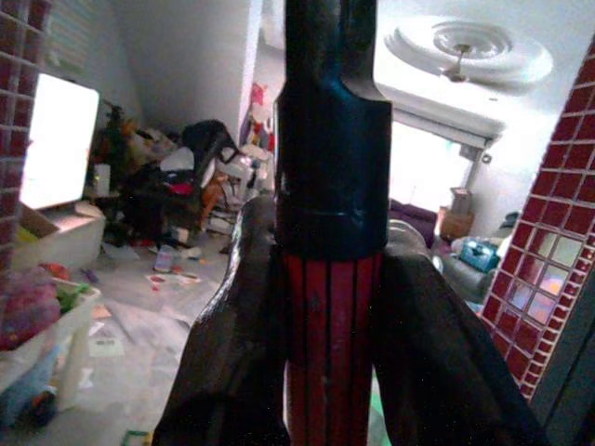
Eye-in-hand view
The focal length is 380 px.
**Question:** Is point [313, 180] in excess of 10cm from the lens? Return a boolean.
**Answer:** False

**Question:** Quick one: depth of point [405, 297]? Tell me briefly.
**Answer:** Looks like 6.9cm.

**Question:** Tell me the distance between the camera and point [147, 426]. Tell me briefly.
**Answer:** Roughly 118.1cm.

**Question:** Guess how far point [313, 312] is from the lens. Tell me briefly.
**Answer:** Roughly 7.3cm from the viewpoint.

